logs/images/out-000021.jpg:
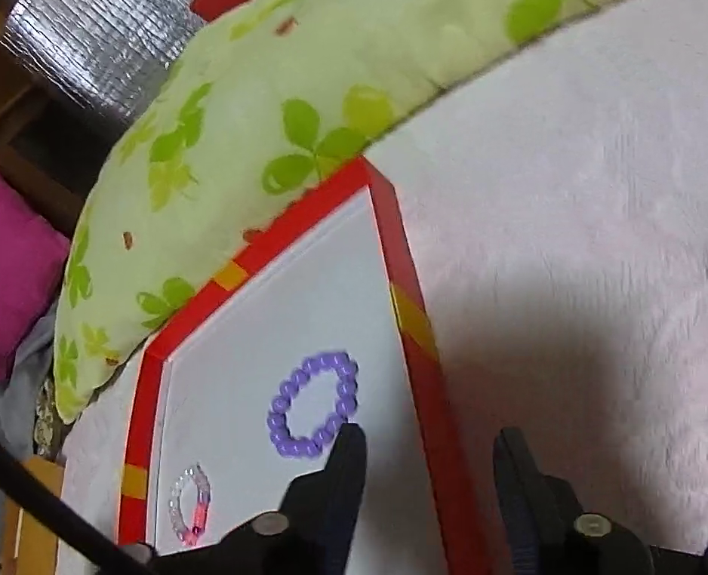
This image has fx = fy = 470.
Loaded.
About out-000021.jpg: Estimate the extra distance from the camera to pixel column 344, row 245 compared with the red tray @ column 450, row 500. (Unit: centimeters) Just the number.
14.3

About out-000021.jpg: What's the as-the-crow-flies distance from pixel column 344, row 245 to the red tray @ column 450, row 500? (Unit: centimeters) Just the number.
17.8

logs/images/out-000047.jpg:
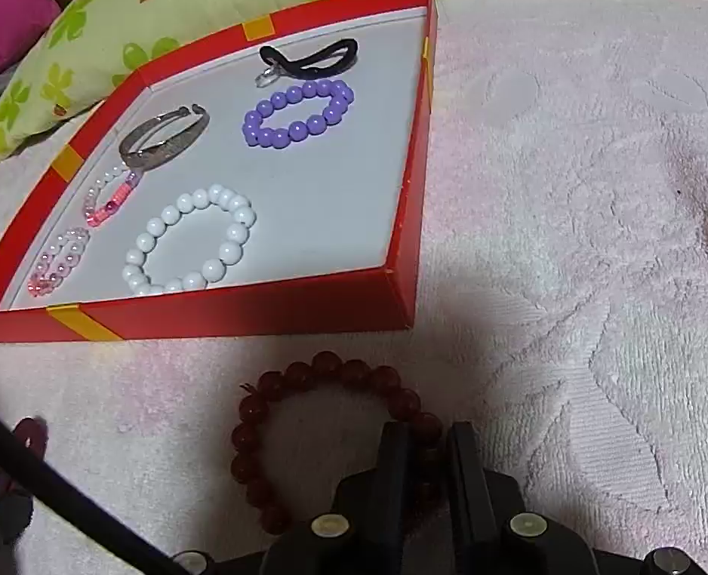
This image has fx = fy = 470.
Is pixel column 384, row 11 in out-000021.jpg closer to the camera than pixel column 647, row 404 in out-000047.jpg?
no

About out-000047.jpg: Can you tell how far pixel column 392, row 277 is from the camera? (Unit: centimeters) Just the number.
12.7

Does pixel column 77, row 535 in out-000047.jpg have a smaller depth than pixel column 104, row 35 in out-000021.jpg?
yes

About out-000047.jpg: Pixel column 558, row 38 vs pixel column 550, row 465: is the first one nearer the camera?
no

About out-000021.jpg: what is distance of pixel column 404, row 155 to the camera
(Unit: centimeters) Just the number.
31.2

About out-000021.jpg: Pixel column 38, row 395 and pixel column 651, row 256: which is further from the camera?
pixel column 38, row 395

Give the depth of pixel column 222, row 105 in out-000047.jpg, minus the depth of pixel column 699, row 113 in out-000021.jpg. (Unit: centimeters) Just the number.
11.4

